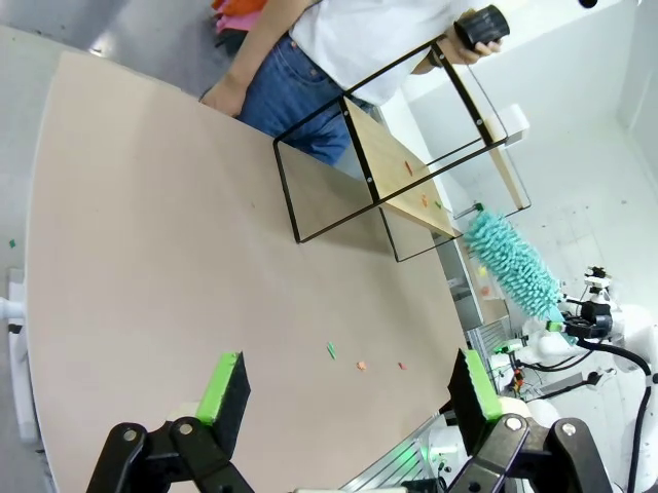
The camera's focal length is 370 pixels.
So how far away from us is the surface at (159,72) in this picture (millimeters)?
1361 mm from the camera.
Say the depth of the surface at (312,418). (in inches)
It's about 19.3 in away.
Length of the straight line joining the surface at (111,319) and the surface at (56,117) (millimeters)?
I get 244 mm.
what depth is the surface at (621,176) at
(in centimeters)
It's about 326.9 cm away.
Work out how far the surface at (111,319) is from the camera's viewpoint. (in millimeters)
It's roughly 308 mm from the lens.
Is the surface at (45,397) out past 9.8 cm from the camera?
yep
